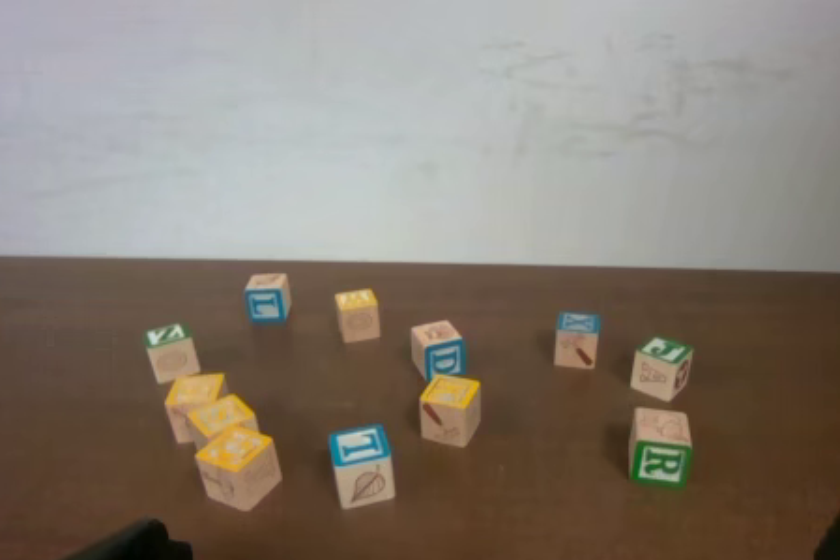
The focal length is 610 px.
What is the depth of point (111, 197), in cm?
62.1
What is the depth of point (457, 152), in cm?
57.8
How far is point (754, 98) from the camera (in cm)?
53.8
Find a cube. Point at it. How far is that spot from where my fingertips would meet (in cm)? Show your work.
Where the fingertips would meet: at (470, 558), depth ~ 9.5 cm
Cube: at (362, 461), depth ~ 32.4 cm
Forward = object depth - fingertip depth = 32.4 - 9.5 = 22.9 cm
Right of the fingertips ~ -5.8 cm
Down from the fingertips ~ 3.2 cm
Distance = sqrt(forward**2 + right**2 + down**2) = sqrt(22.9**2 + (-5.8)**2 + 3.2**2) = 23.8 cm
